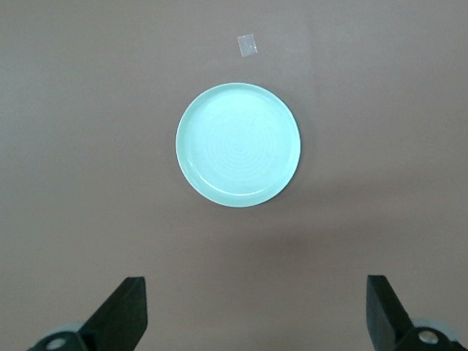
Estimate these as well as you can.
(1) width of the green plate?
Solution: 0.184 metres
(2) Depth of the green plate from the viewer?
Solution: 0.558 metres
